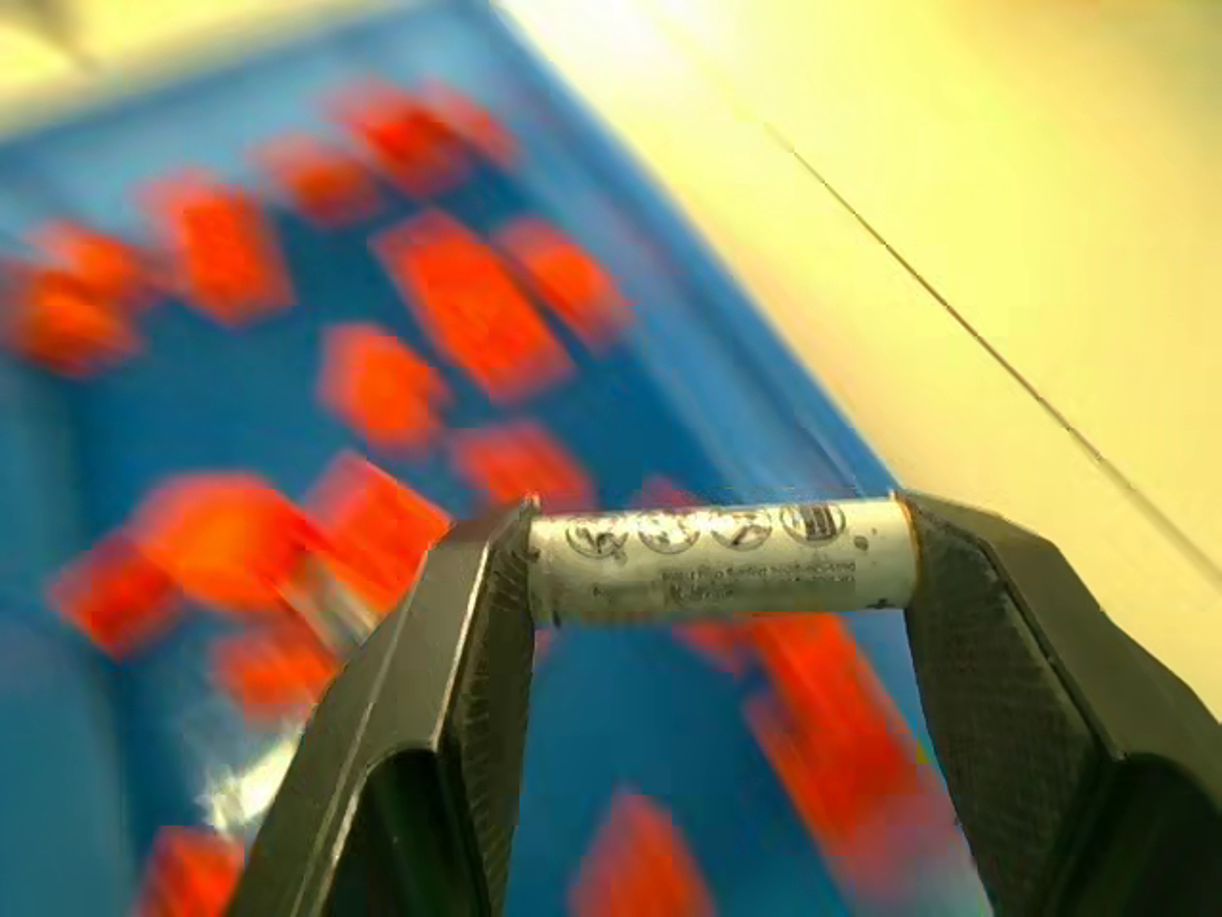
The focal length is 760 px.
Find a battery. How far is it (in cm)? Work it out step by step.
Position in the image: (711, 562)
Endpoints: (530, 574), (915, 554)
Apparent size = √((915 − 530)² + (574 − 554)²) = 386 px
Real size ≈ 4.6 cm
Depth = focal length × real size ÷ apparent size = 760 × 4.6 ÷ 386 = 9.1 cm
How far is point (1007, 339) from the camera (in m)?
0.256
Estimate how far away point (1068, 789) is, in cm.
6.1
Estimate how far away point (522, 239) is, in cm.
25.7
